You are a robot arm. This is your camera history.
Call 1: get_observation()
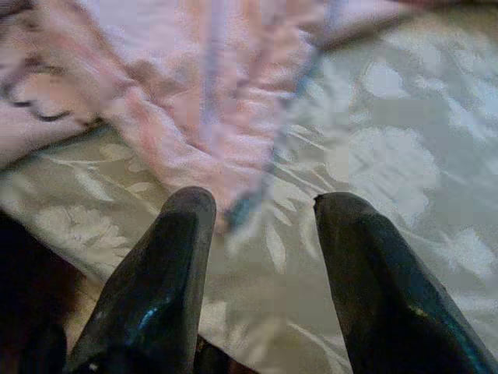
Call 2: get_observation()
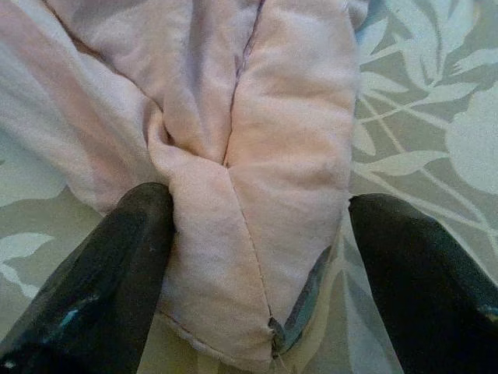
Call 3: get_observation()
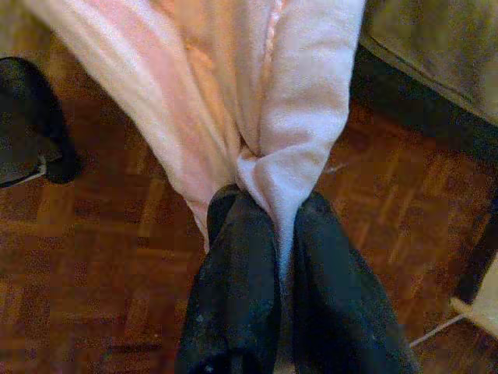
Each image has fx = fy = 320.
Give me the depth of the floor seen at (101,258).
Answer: About 64.8 centimeters
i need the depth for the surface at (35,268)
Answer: About 60.0 centimeters
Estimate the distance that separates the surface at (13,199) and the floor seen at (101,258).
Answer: About 19.5 centimeters
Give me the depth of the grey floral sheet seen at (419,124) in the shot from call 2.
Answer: About 12.6 centimeters
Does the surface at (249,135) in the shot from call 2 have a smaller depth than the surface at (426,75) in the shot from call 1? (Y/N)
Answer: Y
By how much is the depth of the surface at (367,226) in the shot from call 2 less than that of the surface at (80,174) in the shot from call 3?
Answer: 49.8 centimeters
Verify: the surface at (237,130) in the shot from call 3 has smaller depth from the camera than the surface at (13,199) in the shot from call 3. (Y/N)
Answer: Y
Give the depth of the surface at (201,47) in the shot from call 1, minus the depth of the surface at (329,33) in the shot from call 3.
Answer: 14.4 centimeters
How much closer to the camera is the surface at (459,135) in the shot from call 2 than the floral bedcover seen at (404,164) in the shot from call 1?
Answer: 13.0 centimeters
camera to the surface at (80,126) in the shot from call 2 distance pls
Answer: About 9.6 centimeters
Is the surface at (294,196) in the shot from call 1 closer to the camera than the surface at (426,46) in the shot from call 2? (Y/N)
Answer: N
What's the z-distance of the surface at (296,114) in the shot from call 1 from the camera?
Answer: About 25.5 centimeters
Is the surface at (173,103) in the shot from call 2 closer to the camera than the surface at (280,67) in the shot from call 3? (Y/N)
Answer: N
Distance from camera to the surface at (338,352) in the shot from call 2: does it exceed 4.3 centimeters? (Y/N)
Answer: Y
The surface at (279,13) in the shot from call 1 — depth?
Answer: About 23.8 centimeters
